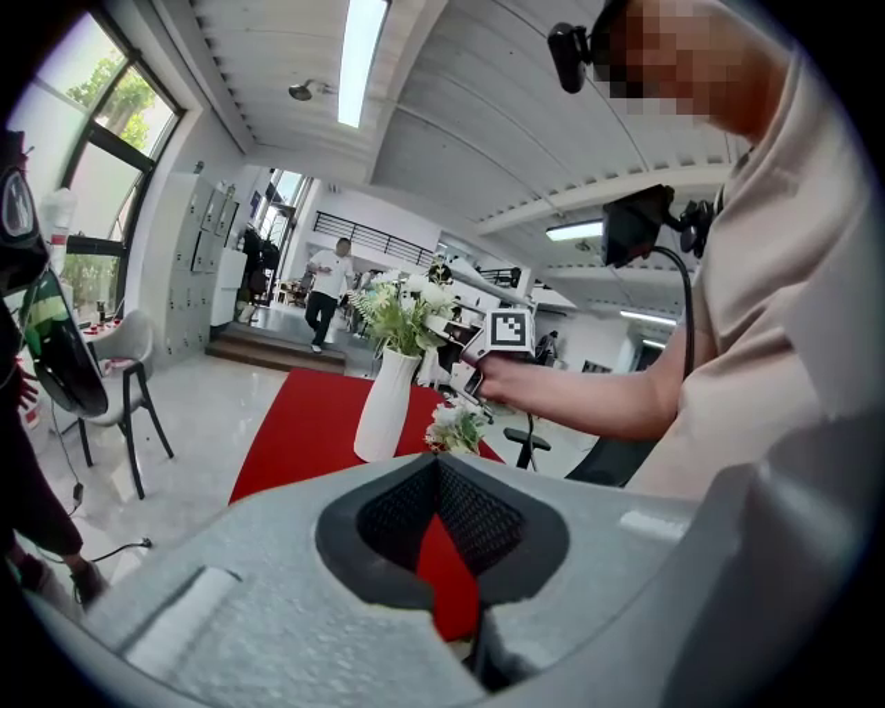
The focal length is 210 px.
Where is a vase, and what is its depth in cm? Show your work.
Pixel: (382, 408)
Endpoints: (367, 400), (407, 412)
Apparent size = sqrt((407 - 367)**2 + (412 - 400)**2) = 42 px
Actual size ~ 8.0 cm
Depth = focal length * actual size / apparent size = 210 * 8.0 / 42 = 40.0 cm
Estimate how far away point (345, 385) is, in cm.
73.6
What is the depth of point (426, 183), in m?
2.510
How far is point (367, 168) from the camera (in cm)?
206.0
